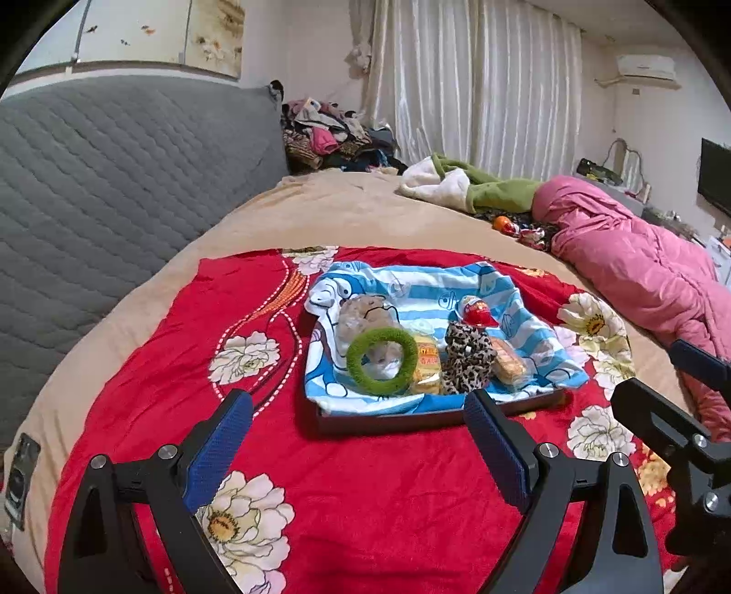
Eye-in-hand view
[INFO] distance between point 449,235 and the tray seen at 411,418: 0.603 m
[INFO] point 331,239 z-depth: 0.657 m
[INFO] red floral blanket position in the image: 365,502
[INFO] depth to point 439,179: 1.011 m
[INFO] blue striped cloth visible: true
